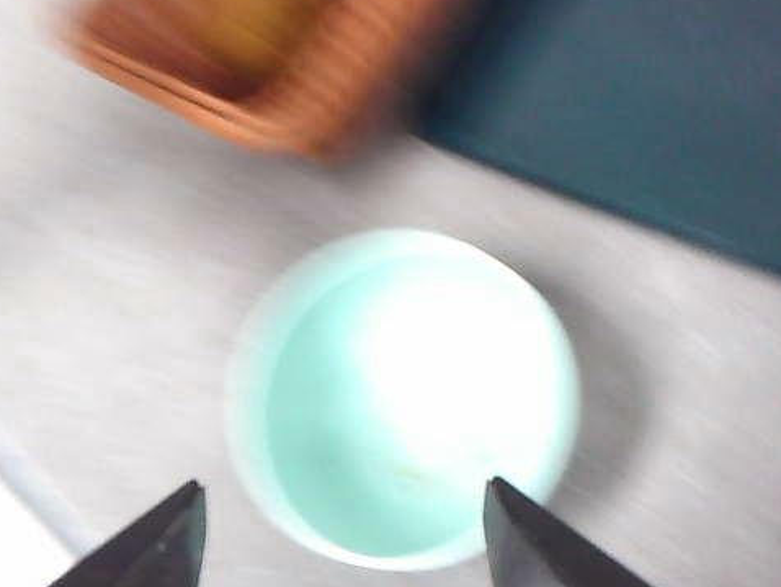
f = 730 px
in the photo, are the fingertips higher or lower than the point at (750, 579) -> Higher.
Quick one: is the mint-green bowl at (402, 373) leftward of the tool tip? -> No
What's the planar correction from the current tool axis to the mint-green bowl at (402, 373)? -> Right: 2.6 cm, then down: 6.3 cm.
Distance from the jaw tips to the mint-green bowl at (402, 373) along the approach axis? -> Approximately 18.8 cm.
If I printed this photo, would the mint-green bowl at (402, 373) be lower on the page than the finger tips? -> No.
